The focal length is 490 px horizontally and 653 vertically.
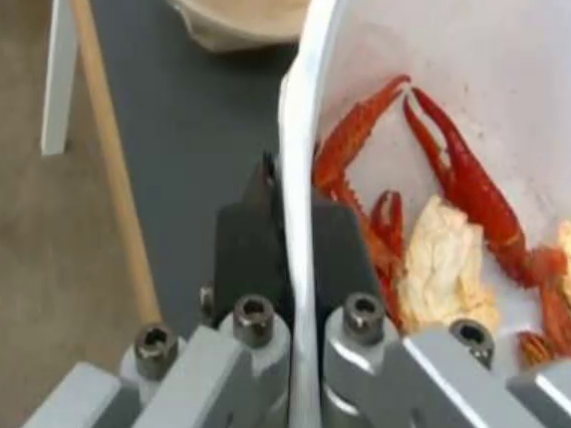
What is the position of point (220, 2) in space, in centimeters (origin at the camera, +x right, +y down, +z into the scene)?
(-6.3, -15.3, 45.5)

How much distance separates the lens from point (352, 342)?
9.3 centimetres

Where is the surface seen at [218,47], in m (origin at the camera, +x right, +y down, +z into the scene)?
(-0.063, -0.117, 0.444)

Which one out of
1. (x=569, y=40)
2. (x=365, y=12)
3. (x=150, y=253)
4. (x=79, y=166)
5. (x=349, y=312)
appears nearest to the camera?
(x=349, y=312)

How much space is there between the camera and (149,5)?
18.30 inches

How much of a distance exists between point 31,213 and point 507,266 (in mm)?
1080

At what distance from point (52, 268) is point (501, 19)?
1.041 metres

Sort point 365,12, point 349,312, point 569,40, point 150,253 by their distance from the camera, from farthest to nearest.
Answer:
point 150,253
point 569,40
point 365,12
point 349,312

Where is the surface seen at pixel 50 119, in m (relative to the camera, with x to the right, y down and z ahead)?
(-0.519, -0.156, 1.012)

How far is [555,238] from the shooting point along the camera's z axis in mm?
234

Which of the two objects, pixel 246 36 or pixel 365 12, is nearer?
pixel 365 12

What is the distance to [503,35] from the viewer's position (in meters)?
0.212

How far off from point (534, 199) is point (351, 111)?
0.322 feet

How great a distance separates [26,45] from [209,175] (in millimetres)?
1040

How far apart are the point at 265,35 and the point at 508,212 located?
252 mm

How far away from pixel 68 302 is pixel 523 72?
1011 mm

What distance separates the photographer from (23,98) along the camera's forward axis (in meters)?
1.149

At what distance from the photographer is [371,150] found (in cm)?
20.7

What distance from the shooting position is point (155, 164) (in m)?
0.405

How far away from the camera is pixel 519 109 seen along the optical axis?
228 mm

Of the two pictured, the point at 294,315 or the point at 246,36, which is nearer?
the point at 294,315

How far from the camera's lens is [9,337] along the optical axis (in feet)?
3.133
